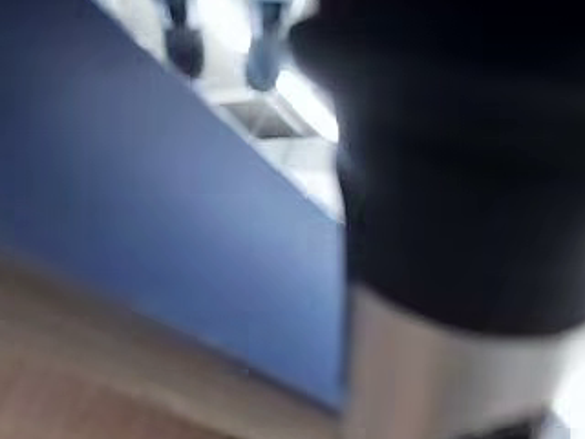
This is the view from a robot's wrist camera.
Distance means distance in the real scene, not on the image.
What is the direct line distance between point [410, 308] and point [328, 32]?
around 33 mm

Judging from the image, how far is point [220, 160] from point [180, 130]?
around 11 mm

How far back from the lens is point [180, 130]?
around 100 mm

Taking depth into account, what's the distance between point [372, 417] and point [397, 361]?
around 12 mm

